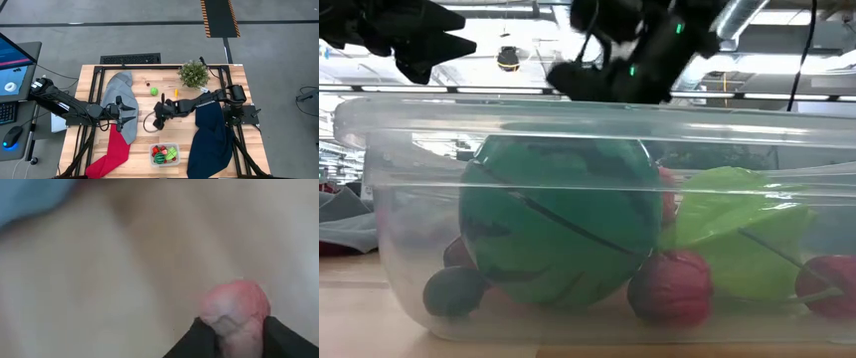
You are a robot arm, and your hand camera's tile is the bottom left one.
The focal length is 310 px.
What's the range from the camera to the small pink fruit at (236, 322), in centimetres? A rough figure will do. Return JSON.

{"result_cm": 9}

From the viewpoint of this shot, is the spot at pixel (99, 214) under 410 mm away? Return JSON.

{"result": true}

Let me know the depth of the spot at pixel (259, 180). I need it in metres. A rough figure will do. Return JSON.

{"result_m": 0.17}

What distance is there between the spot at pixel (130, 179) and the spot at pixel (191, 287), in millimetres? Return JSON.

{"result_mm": 81}

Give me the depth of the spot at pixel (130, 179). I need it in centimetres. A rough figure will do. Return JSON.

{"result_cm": 20}

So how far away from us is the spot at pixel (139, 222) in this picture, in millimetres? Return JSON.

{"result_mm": 192}

